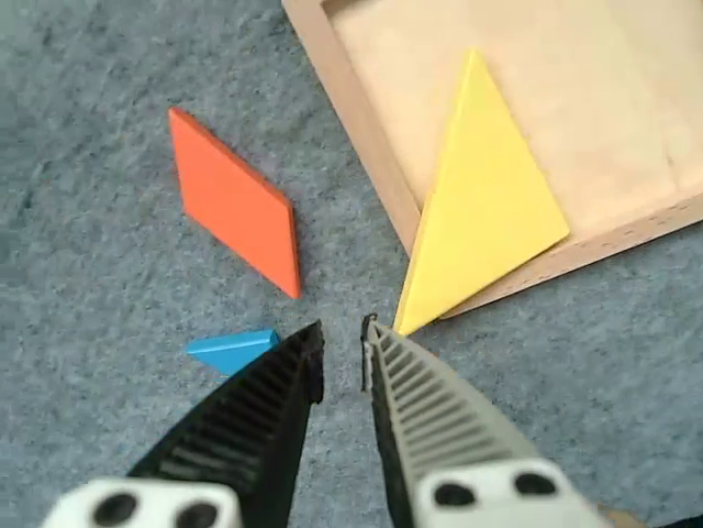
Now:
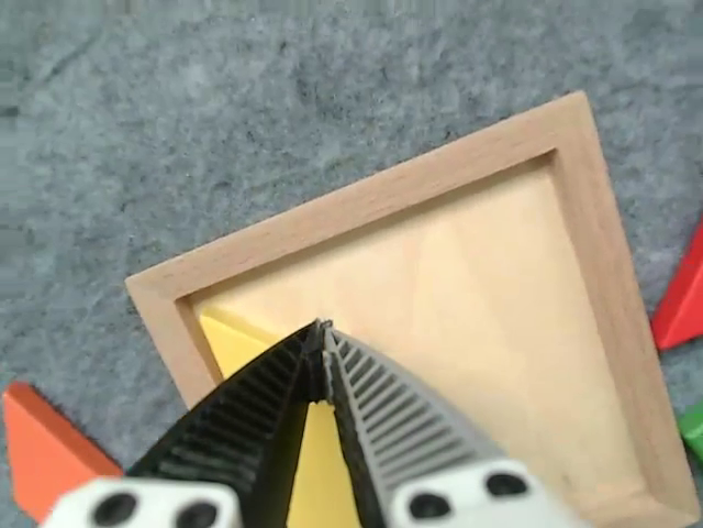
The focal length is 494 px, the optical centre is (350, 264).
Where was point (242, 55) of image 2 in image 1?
out of view
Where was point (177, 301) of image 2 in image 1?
[322, 6]
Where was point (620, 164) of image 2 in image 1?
out of view
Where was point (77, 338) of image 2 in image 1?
[224, 63]
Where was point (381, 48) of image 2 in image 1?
out of view
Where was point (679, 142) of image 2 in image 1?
out of view
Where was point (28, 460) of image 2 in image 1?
[196, 172]
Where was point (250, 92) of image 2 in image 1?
out of view
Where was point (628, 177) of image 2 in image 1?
out of view
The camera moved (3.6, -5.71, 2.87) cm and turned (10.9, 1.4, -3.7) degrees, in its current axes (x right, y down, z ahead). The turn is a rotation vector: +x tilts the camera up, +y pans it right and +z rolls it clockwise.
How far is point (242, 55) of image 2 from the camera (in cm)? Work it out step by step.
Same point in image 1: out of view, so can't triangulate
Estimated depth: about 12.4 cm
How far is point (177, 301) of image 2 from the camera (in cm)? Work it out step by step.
Same point in image 1: (322, 6)
Lens distortion: small
With the camera's turn undone = (322, 6) rotated by (-10.9, -1.4, 3.7) degrees = (325, 114)
Parallax in y = 114 - 301 = -187 px
Pixels from centre = 114 - 264 = -150 px
Depth = (focal length * move down - pixels from centre * move ahead) / parallax = (494 * (-5.71) - (-150) * 2.87) / (-187) = (-2820.74 - (-430.5)) / (-187) = -2390.24 / (-187) = 12.8 cm
